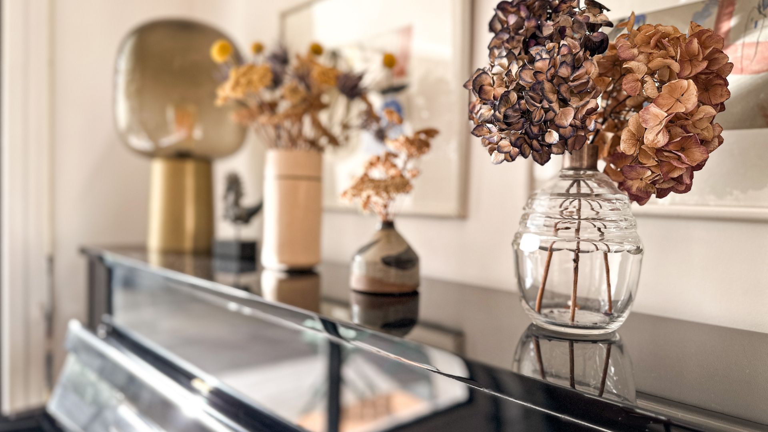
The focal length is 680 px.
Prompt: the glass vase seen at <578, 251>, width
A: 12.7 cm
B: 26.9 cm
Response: A: 12.7 cm

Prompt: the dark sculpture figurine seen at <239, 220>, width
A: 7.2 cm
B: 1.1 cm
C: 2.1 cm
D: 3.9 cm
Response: A: 7.2 cm

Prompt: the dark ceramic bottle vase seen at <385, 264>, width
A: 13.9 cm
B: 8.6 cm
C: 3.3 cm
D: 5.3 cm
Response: B: 8.6 cm

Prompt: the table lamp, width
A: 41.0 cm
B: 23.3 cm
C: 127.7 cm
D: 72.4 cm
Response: B: 23.3 cm

